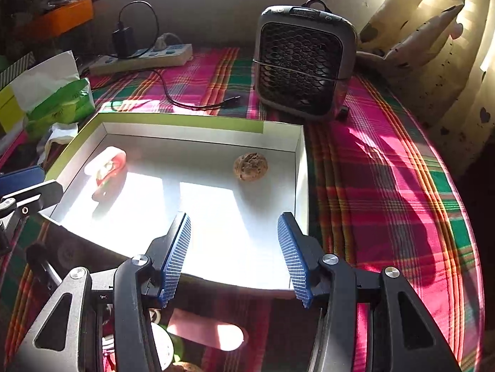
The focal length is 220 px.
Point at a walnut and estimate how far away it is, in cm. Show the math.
Location: (250, 166)
Edges: (233, 170), (268, 163)
Size in the image = sqrt((268 - 233)^2 + (170 - 163)^2) = 36 px
Physical size: about 3.0 cm
Distance from the camera = focal length * physical size / size in the image = 220 * 3.0 / 36 = 18.3 cm
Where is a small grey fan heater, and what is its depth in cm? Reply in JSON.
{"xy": [301, 59], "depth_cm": 20.9}
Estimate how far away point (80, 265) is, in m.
0.128
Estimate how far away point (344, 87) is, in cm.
20.7
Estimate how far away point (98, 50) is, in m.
0.551
